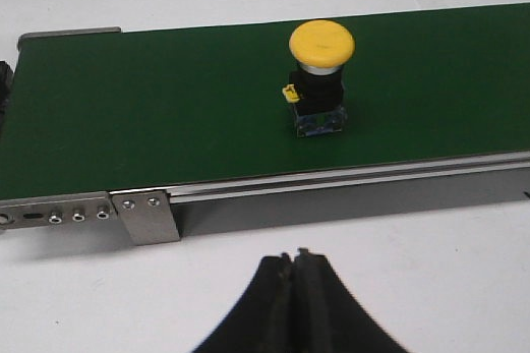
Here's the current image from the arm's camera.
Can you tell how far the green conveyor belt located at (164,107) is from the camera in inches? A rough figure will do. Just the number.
14

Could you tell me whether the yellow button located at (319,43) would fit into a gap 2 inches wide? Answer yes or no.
Yes

